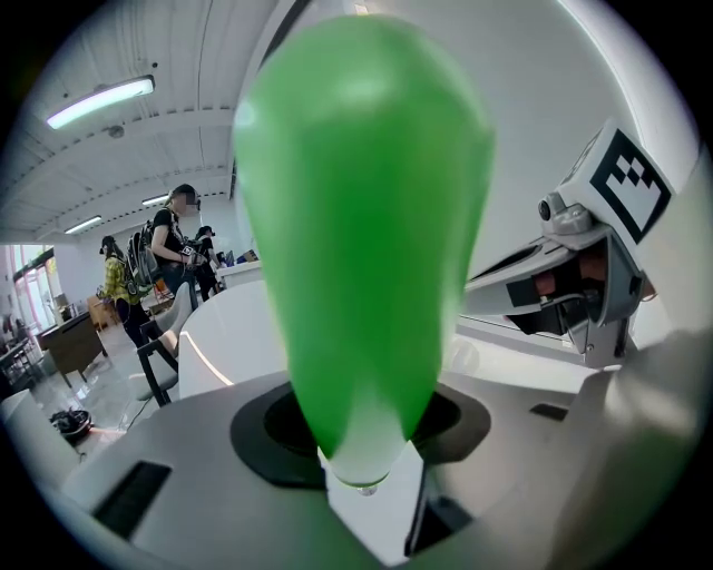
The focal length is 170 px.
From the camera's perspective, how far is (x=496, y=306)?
11.3cm

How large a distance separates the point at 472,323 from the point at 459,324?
0.184 feet

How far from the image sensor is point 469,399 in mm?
60

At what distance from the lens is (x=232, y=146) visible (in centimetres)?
197.9

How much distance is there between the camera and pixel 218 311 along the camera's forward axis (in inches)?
25.62

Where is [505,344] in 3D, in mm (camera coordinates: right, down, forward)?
(561, 236, 499)

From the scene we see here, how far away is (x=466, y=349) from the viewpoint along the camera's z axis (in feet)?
1.610

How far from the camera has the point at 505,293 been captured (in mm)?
103

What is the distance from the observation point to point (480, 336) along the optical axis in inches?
22.44

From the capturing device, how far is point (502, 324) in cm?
53.9

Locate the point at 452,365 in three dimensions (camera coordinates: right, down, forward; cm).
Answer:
(29.1, 25.5, 44.6)

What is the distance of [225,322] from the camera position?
0.623 metres

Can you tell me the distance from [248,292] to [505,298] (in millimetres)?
1000

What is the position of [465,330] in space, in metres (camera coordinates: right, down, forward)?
(0.447, 0.198, 0.620)
